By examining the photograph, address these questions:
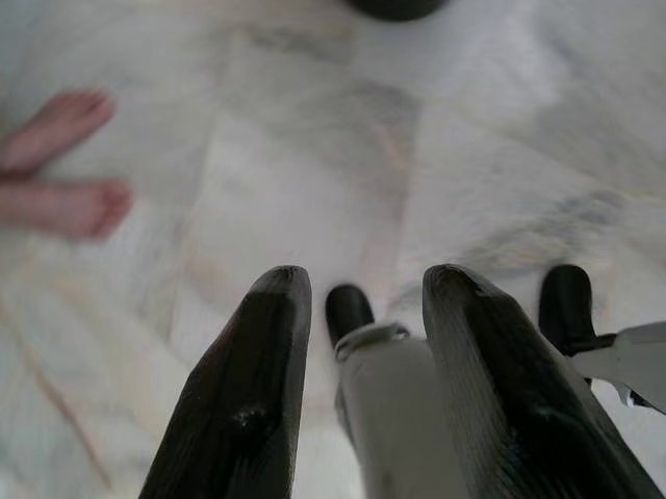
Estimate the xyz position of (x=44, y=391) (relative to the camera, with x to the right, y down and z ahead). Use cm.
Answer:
(-45.2, 22.2, 65.0)

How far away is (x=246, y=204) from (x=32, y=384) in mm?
435

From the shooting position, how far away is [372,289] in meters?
0.632

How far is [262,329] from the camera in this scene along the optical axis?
68mm

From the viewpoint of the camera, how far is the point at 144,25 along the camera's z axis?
0.793m

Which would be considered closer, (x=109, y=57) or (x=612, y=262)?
(x=612, y=262)

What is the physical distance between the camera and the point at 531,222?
2.100 ft

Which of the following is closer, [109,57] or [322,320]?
[322,320]

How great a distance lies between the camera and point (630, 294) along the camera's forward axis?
63.6 cm

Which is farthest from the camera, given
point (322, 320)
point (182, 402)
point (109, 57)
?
point (109, 57)

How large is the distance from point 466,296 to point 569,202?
2.180ft

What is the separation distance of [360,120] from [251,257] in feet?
0.904

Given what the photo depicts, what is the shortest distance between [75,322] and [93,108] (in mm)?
363

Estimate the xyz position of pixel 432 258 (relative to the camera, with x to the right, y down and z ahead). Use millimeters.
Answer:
(147, 15, 637)

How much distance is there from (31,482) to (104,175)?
1.604 feet

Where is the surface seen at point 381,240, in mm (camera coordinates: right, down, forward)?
(70, -12, 638)

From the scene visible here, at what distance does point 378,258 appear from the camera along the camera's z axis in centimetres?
63.6

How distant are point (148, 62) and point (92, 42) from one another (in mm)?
140

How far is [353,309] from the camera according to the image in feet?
1.986

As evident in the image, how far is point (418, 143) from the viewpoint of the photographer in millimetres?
651

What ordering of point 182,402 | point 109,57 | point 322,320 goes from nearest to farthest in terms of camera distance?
point 182,402
point 322,320
point 109,57

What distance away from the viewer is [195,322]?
64.1cm

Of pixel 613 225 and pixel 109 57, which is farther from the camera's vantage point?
pixel 109 57
